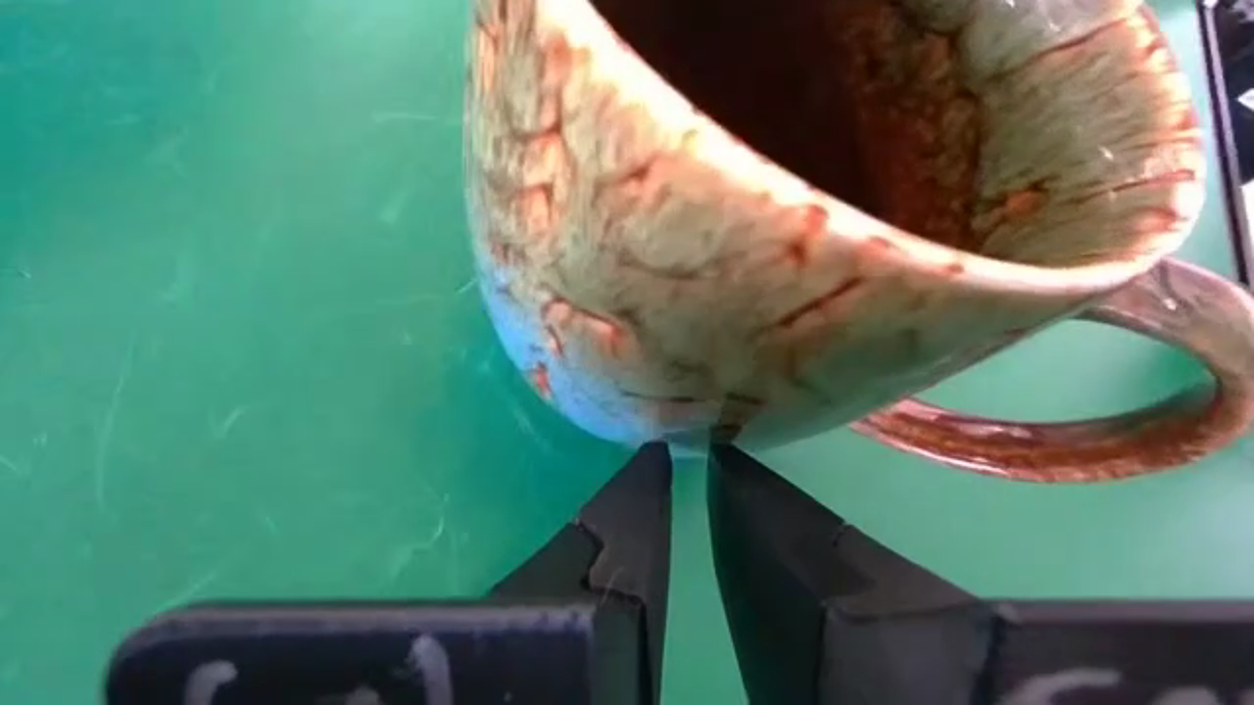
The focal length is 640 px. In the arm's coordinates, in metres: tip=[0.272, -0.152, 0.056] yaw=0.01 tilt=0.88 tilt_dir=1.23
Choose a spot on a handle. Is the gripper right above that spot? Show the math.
Handle: pixel (1186, 306)
Spot straight below the gripper: (691, 470)
Gap right in the picture ≈ 0.046 m
Gap up in the picture ≈ 0.012 m
Picture right, in the arm's axes = (cos(yaw), sin(yaw)) = (cos(0.01), sin(0.01)) = (1.000, 0.010)
Picture up, in the arm's axes = (-sin(yaw), cos(yaw)) = (-0.010, 1.000)
Move = gap right × picture right + gap up × picture up = 0.046 × (1.000, 0.010) + 0.012 × (-0.010, 1.000) = (0.046, 0.012) m
New position = tip + move = (0.272, -0.152) + (0.046, 0.012) = (0.318, -0.140) m
Distance to move = √(0.046² + 0.012²) = 0.048 m
Lined up (within 0.02 m)? 0.048 ≥ 0.02, so no
